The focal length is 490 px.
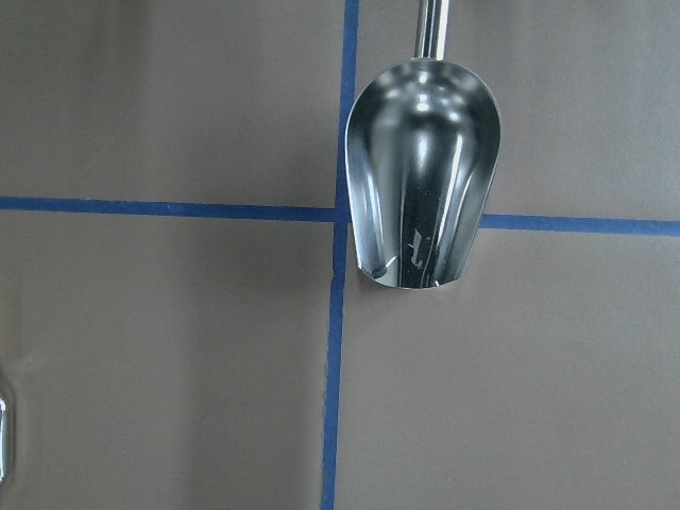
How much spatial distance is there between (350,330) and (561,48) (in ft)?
0.81

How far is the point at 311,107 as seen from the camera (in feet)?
1.17

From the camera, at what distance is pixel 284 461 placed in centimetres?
35.3

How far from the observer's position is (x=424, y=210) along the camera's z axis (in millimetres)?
325

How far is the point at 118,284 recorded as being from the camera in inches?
14.29

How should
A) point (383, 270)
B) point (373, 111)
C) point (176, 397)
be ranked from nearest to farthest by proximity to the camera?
point (373, 111) < point (383, 270) < point (176, 397)

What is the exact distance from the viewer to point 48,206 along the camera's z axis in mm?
367

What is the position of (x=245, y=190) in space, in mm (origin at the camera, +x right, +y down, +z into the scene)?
(-69, -46, 358)

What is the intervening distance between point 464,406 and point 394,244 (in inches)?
4.91

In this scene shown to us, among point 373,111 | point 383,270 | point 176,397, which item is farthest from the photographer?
point 176,397

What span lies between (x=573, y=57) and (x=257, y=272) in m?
0.27

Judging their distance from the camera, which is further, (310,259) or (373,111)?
(310,259)

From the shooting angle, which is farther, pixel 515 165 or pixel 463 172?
pixel 515 165

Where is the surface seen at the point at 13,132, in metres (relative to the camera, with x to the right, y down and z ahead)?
(-0.248, -0.092, 0.370)

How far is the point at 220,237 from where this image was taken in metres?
0.36

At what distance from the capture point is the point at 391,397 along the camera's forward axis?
13.72 inches

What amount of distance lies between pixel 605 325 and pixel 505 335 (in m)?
0.07

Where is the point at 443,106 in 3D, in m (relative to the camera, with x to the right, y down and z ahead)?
(0.065, -0.093, 0.311)

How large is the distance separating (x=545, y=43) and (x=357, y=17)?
5.26 inches

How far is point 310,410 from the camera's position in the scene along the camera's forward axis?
352 mm

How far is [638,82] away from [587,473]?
273 millimetres

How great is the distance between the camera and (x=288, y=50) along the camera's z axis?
35.7 centimetres

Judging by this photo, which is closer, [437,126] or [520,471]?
[437,126]
